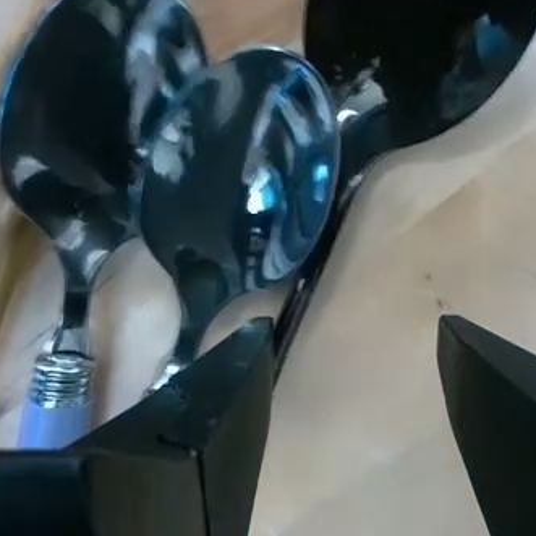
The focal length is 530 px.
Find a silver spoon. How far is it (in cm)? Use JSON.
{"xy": [238, 183], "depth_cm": 8.9}
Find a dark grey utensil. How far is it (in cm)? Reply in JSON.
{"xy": [418, 28], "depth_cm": 9.1}
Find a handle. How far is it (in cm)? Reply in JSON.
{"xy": [59, 425], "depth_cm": 10.5}
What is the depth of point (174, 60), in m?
0.087
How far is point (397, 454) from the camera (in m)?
0.124
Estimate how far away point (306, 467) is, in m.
0.123
